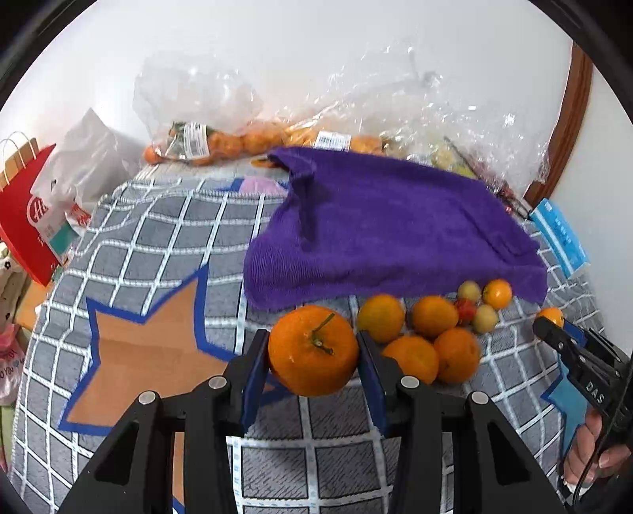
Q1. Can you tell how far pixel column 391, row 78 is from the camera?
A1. Roughly 290 millimeters.

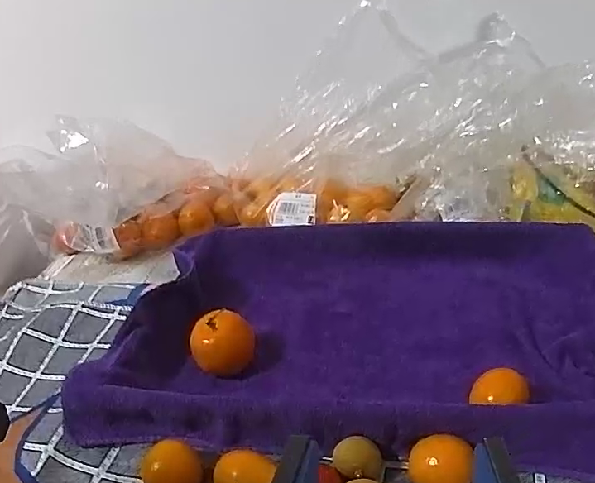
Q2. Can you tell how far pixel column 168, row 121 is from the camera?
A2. Roughly 599 millimeters.

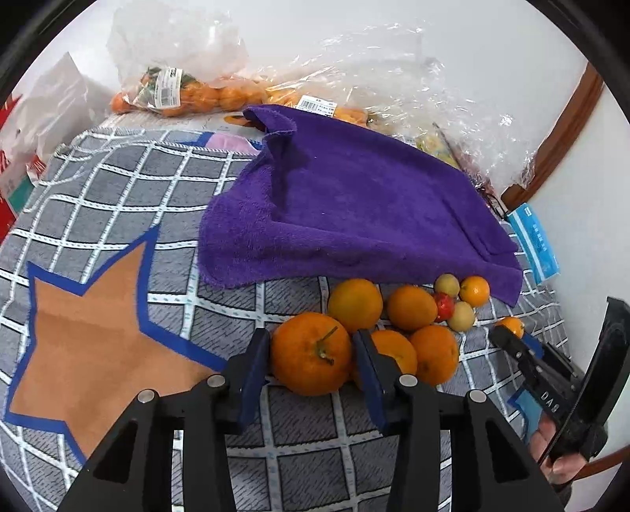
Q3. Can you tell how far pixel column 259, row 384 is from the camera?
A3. Roughly 88 millimeters.

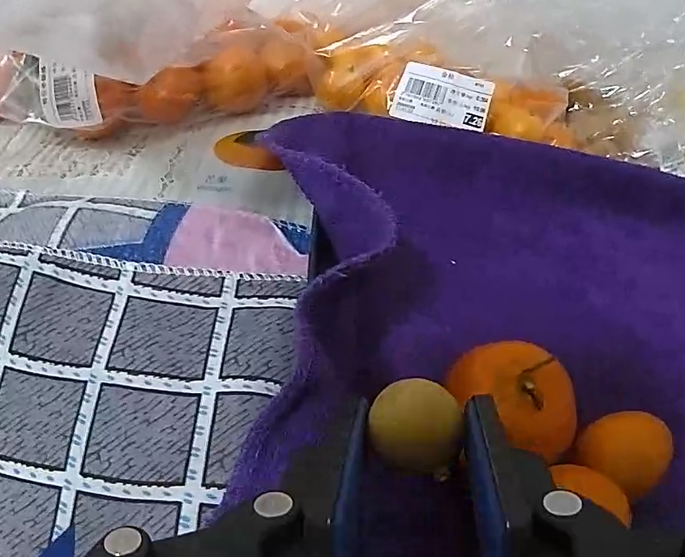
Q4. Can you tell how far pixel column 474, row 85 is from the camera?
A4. Roughly 261 millimeters.

